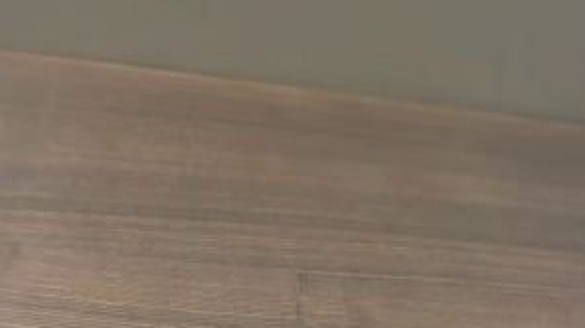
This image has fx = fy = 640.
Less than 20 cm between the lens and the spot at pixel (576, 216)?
no
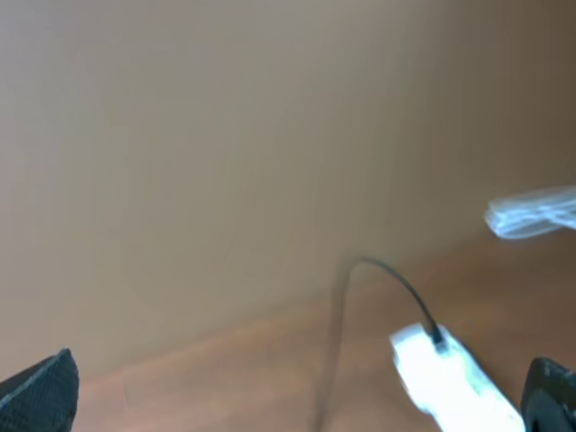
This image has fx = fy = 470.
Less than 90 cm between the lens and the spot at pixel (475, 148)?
yes
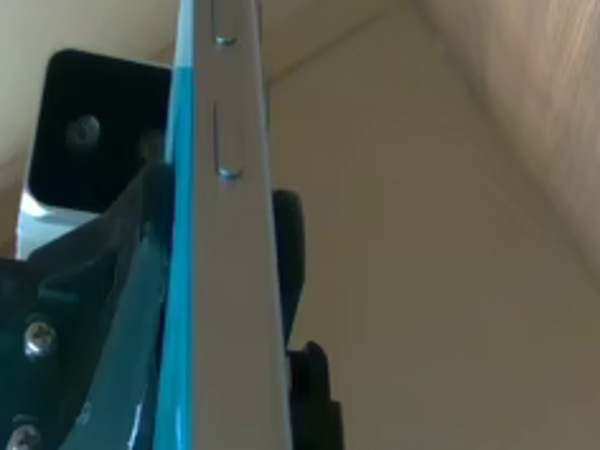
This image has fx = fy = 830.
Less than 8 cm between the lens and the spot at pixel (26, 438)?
no
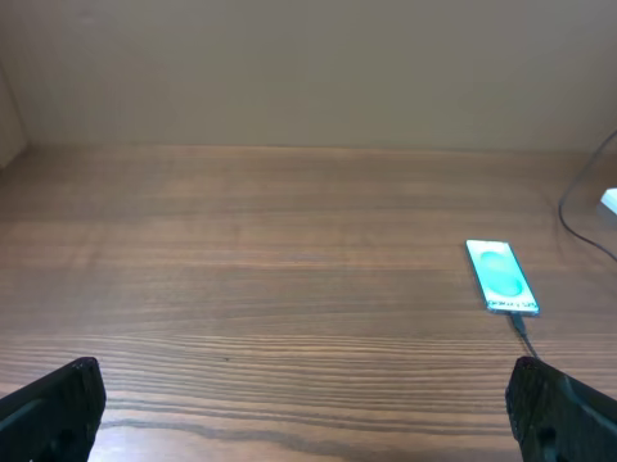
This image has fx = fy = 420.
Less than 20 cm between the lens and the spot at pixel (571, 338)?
no
